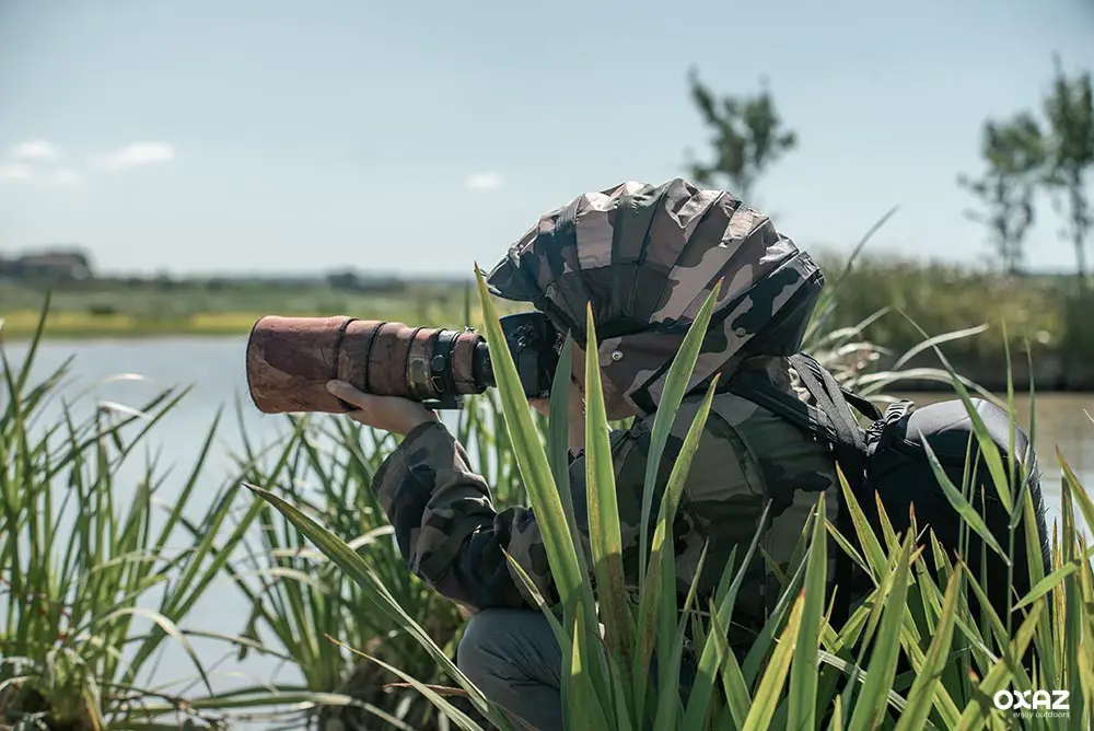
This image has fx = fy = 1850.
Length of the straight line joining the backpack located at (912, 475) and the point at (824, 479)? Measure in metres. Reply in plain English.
I get 0.11 m.

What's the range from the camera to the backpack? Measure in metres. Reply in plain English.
Its depth is about 2.36 m.

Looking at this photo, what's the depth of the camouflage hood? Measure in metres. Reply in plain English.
I'd estimate 2.43 m.

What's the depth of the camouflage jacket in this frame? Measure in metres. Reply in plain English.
Somewhere near 2.36 m.

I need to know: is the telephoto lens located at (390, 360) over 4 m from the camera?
no

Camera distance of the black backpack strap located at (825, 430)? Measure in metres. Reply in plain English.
The black backpack strap located at (825, 430) sits about 2.37 m away.

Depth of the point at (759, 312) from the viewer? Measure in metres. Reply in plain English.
Estimated at 2.41 m.

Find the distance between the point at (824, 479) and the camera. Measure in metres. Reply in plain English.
Approximately 2.36 m.

